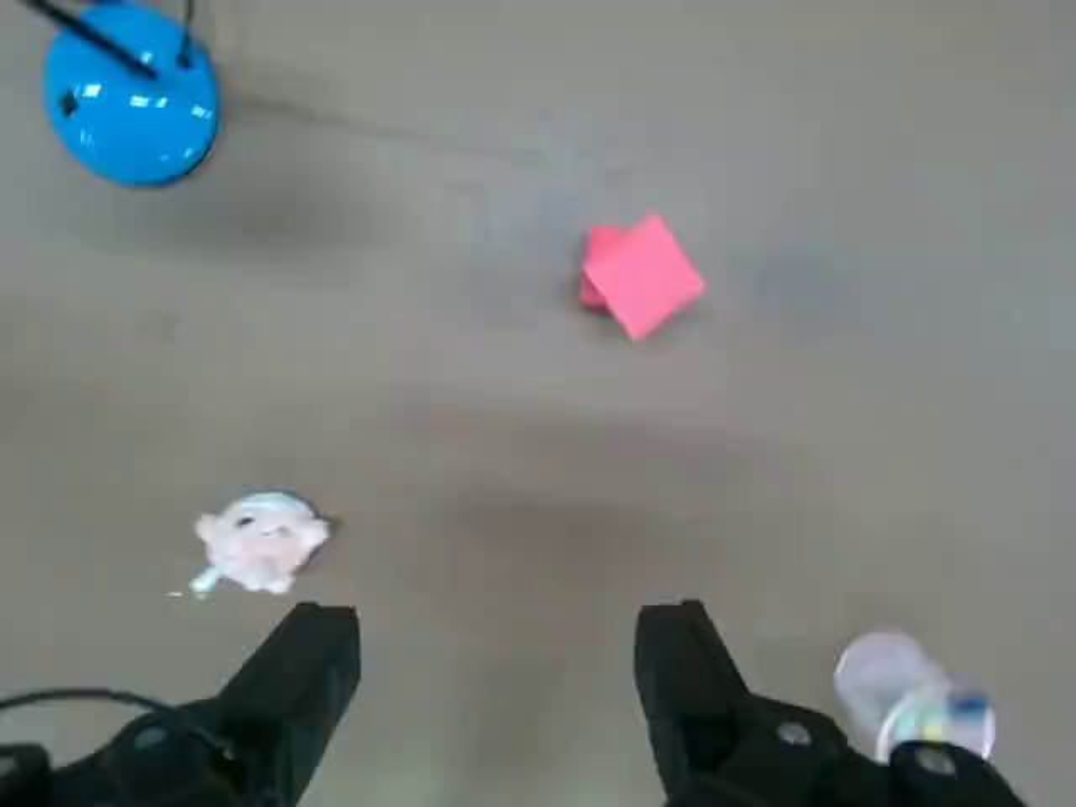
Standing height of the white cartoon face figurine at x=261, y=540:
0.087 meters.
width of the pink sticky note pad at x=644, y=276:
0.063 meters.
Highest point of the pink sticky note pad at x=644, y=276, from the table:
0.121 meters.
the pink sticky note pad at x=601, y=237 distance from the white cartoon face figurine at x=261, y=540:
0.368 meters.
